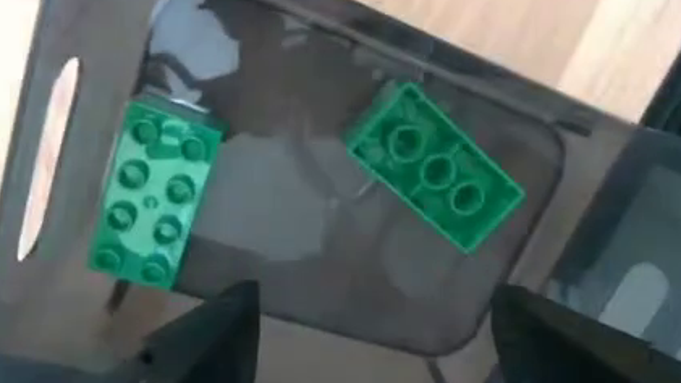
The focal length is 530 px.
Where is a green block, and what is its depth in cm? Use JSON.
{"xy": [408, 144], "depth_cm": 19.1}
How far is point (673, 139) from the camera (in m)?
0.224
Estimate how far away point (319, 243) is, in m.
0.225
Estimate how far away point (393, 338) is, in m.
0.249
